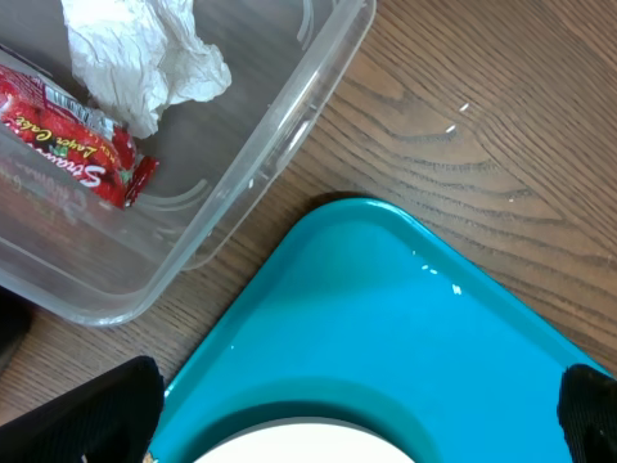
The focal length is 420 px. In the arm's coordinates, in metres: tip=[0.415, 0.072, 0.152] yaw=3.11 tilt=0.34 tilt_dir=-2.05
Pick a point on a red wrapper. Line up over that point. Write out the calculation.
Red wrapper: pixel (68, 130)
Where the gripper would land: (320, 251)
Offset right in the picture: about -0.117 m
Offset up in the picture: about 0.064 m
Picture right, in the arm's axes = (cos(yaw), sin(yaw)) = (cos(3.11), sin(3.11)) = (-1.000, 0.032)
Picture up, in the arm's axes = (-sin(yaw), cos(yaw)) = (-0.032, -1.000)
Move = offset right * picture right + offset up * picture up = -0.117 * (-1.000, 0.032) + 0.064 * (-0.032, -1.000) = (0.115, -0.068) m
New position = tip + move = (0.415, 0.072) + (0.115, -0.068) = (0.530, 0.004) m
Distance to move = sqrt(0.115^2 + (-0.068)^2) = 0.134 m
Lined up already (within 0.02 m)? 0.134 >= 0.02, so no
